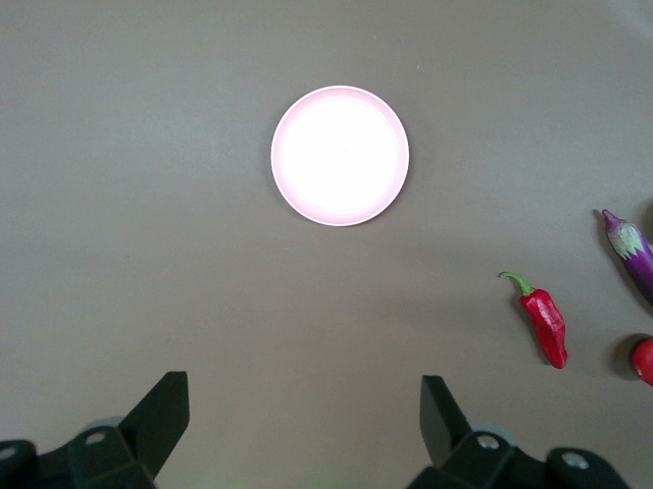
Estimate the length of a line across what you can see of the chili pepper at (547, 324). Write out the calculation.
Physical size ≈ 14.9 cm
Opposite edges: (519, 275), (567, 358)
Apparent size = √((567 − 519)² + (358 − 275)²) = 96 px
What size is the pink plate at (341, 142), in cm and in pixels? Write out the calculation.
Physical size ≈ 19.9 cm
Opposite edges: (340, 86), (340, 225)
Apparent size = 225 − 86 = 139 px
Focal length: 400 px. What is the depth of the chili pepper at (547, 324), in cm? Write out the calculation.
Distance = focal length × physical size ÷ apparent size = 400 × 14.9 ÷ 96 = 62.1 cm
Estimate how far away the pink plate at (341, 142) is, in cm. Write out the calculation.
Distance = focal length × physical size ÷ apparent size = 400 × 19.9 ÷ 139 = 57.3 cm
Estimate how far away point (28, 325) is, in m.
0.650
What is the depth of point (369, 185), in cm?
58.8
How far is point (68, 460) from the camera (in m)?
0.097
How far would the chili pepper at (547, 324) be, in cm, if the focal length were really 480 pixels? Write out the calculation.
Distance = focal length × physical size ÷ apparent size = 480 × 14.9 ÷ 96 = 74.5 cm
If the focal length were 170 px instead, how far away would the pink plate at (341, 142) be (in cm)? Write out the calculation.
Distance = focal length × physical size ÷ apparent size = 170 × 19.9 ÷ 139 = 24.3 cm
